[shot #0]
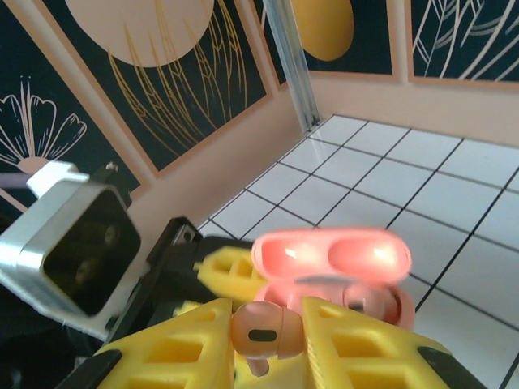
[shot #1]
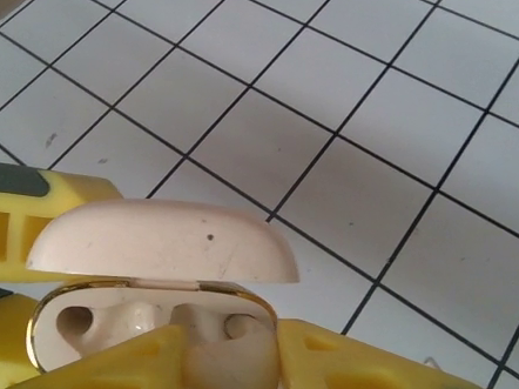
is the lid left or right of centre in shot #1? left
